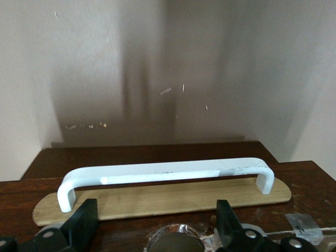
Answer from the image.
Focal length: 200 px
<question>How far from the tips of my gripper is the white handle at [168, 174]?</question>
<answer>The gap between the jaw tips and the white handle at [168, 174] is about 0.03 meters.</answer>
